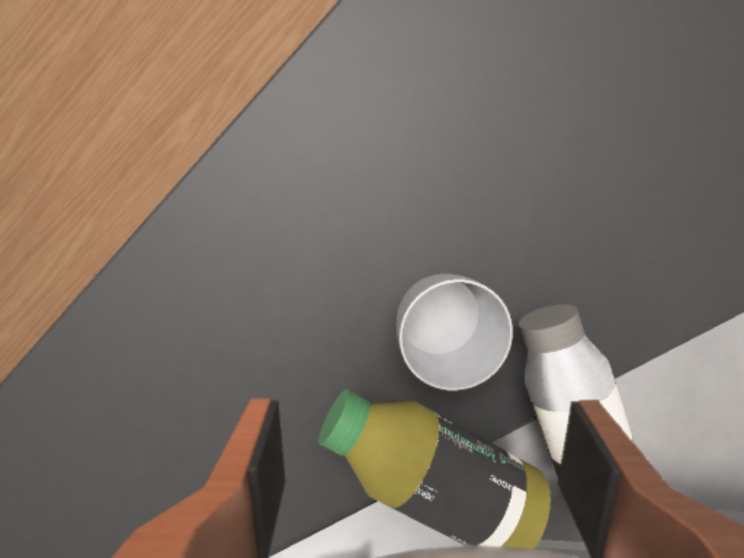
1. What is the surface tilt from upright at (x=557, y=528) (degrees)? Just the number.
0
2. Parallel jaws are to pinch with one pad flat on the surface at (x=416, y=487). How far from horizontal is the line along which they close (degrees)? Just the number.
87
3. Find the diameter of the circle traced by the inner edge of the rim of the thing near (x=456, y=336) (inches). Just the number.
2.1
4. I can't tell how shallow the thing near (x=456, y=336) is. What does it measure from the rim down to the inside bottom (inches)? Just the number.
1.5
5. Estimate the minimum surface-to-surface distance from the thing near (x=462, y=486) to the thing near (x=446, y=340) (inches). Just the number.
0.6
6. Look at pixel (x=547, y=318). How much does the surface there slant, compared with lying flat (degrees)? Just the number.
90
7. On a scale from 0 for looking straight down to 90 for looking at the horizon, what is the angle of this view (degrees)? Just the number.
11
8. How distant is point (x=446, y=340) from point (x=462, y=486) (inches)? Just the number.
3.0
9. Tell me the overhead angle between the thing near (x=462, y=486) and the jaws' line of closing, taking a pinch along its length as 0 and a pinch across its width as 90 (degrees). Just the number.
31
